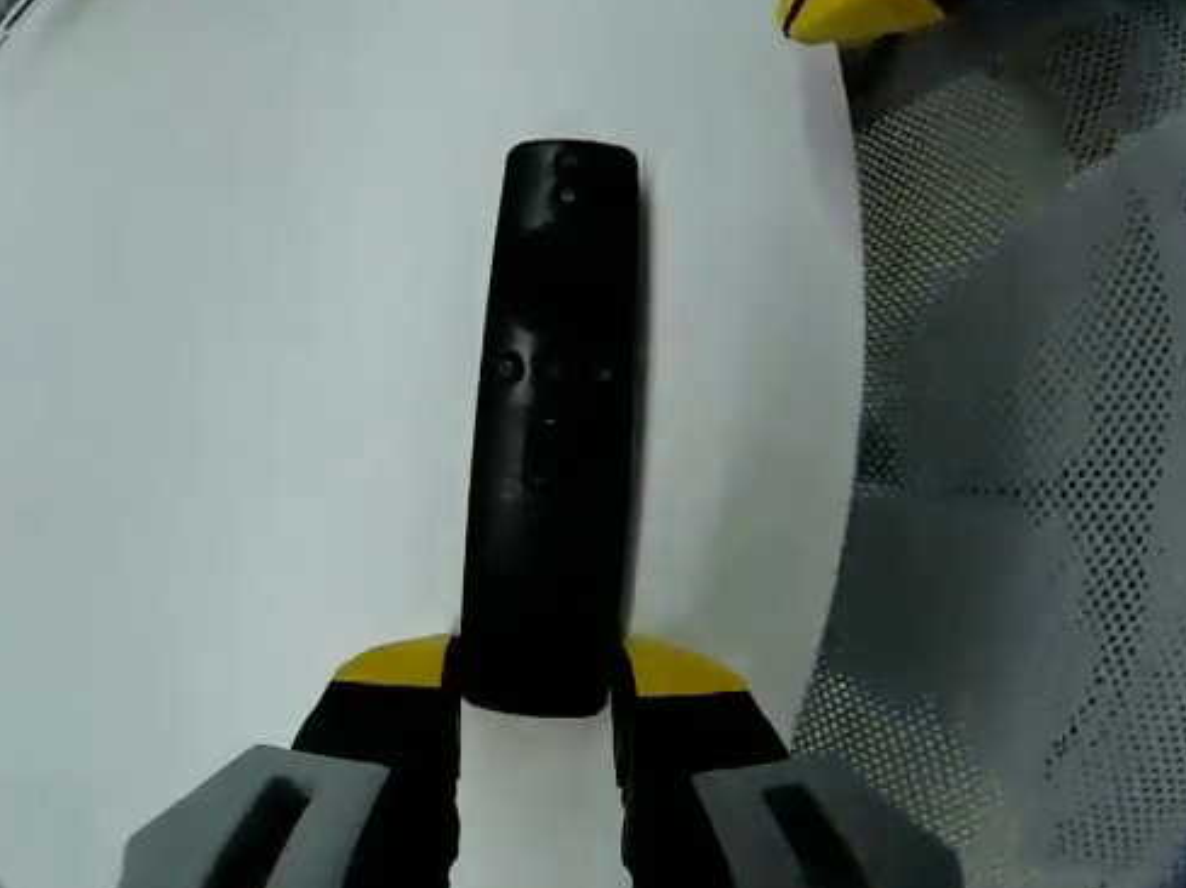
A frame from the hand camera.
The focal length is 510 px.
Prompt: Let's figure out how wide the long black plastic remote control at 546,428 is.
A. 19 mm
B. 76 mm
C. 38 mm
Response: C.

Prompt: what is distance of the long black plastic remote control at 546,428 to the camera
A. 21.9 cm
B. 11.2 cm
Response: B.

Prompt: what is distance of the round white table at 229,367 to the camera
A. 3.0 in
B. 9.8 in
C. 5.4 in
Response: C.

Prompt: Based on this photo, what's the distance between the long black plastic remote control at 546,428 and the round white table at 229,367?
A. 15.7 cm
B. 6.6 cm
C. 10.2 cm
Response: C.

